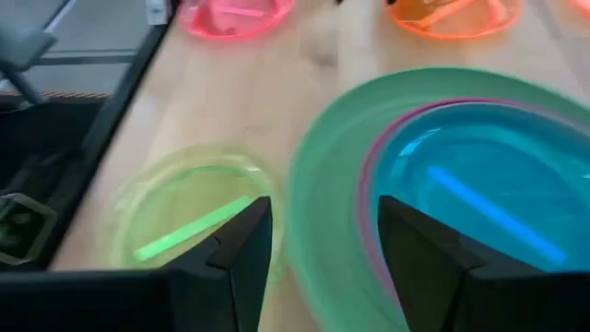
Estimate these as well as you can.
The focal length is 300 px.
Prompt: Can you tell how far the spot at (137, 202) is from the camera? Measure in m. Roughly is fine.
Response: roughly 0.27 meters

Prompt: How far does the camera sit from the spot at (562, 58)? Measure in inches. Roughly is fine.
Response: roughly 12 inches

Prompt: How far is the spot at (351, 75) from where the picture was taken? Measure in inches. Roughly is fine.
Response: roughly 13 inches

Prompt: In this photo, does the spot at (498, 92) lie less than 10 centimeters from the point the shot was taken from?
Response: nope

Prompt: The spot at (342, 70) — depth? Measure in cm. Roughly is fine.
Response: roughly 34 centimeters

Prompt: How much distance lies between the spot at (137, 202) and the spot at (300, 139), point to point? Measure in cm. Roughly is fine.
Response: roughly 16 centimeters

